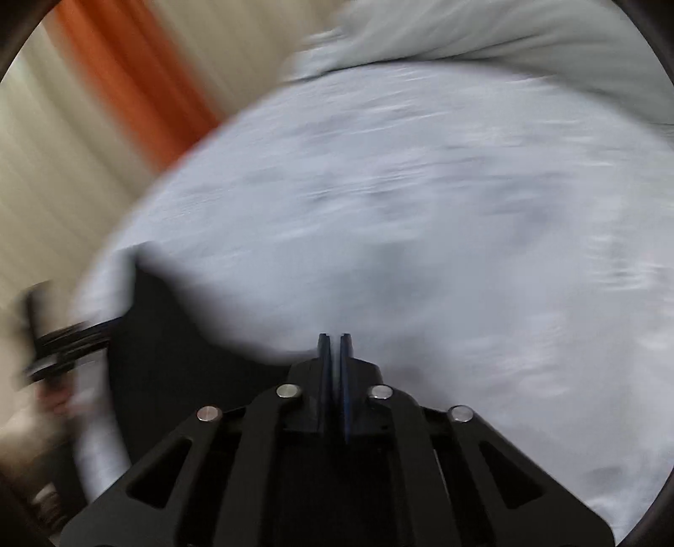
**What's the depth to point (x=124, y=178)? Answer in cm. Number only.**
89.4

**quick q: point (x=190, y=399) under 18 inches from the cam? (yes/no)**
Yes

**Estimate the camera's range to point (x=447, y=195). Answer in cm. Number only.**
21.5

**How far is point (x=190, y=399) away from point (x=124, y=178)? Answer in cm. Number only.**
129.2

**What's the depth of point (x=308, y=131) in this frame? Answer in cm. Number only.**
38.8

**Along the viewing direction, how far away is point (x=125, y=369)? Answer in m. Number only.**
0.225

